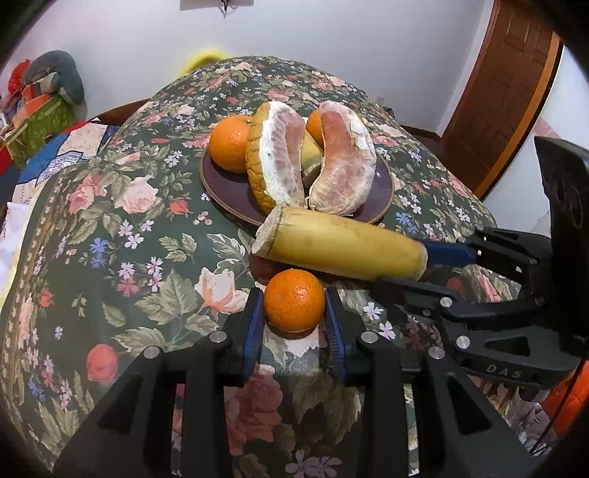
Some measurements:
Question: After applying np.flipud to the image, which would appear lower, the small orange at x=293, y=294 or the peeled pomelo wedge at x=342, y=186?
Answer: the peeled pomelo wedge

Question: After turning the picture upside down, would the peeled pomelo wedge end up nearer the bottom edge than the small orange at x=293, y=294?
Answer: yes

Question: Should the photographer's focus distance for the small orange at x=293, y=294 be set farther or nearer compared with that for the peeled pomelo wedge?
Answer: nearer

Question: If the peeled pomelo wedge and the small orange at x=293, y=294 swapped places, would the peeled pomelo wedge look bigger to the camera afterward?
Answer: yes

